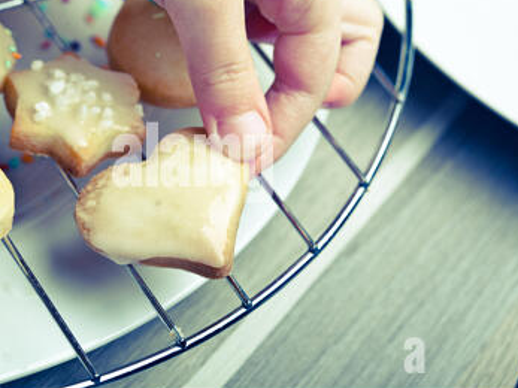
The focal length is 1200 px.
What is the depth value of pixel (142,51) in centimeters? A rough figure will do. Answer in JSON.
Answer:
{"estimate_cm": 38}
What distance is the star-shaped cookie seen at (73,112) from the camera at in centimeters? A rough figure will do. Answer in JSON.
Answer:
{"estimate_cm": 37}
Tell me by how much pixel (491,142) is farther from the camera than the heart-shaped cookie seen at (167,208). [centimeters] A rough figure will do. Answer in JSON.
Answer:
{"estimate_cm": 8}
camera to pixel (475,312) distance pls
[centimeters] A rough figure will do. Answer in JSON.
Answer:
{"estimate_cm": 39}
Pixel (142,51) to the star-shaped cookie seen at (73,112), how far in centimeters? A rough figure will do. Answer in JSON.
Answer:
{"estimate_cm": 3}
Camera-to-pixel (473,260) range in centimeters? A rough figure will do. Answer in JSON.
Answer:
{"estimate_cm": 40}
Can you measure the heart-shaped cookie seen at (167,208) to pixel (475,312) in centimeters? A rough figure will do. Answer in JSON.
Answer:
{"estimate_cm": 12}
